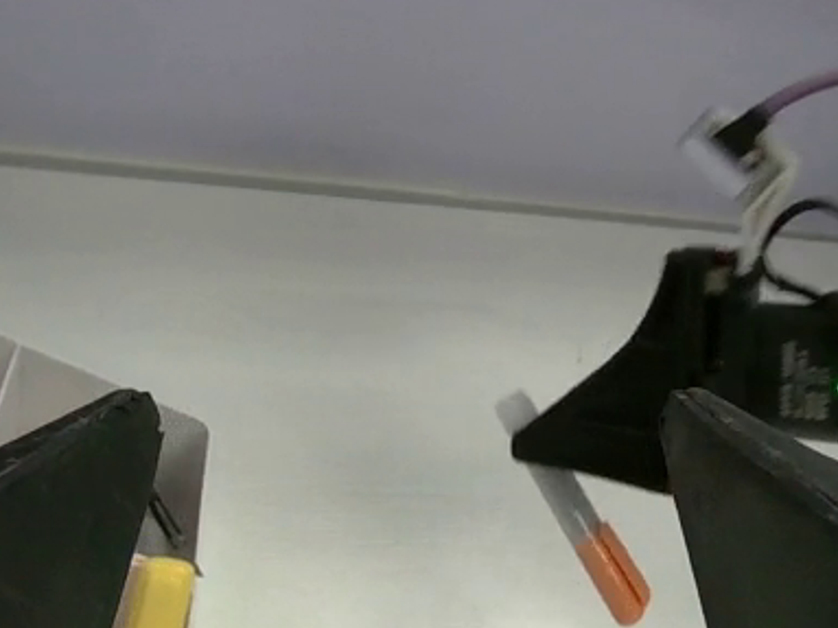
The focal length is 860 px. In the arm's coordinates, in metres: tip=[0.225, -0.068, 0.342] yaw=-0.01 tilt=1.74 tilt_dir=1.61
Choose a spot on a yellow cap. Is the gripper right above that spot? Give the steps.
Yellow cap: at (160, 596)
Where the gripper would land: below the picture
Error right in the picture: about -0.049 m
Error up in the picture: about 0.094 m
Picture right, in the arm's axes = (cos(yaw), sin(yaw)) = (cos(-0.01), sin(-0.01)) = (1.000, -0.010)
Picture up, in the arm's axes = (-sin(yaw), cos(yaw)) = (0.010, 1.000)
Move = error right * picture right + error up * picture up = -0.049 * (1.000, -0.010) + 0.094 * (0.010, 1.000) = (-0.048, 0.094) m
Target = tip + move = (0.225, -0.068) + (-0.048, 0.094) = (0.177, 0.026) m
Distance to move = sqrt((-0.048)^2 + 0.094^2) = 0.106 m
Lined up (within 0.02 m)? 0.106 >= 0.02, so no
